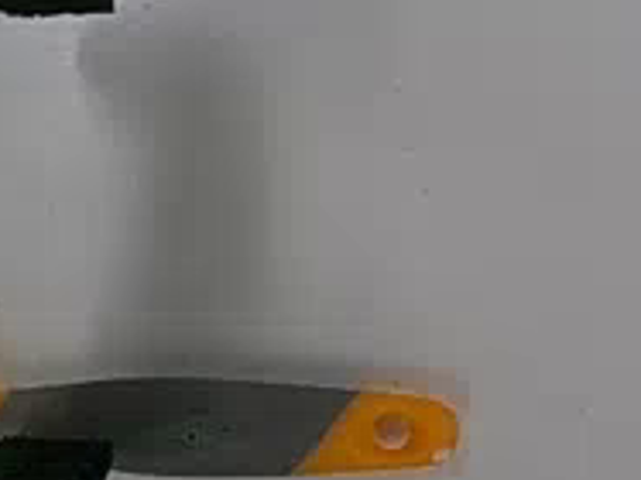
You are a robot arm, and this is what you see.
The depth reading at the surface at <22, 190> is 8 in.
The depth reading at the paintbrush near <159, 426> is 7 in.
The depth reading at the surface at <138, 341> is 8 in.
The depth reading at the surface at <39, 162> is 8 in.
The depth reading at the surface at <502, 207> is 8 in.
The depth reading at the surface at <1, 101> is 8 in.
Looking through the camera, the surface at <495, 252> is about 8 in away.
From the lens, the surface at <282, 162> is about 8 in away.
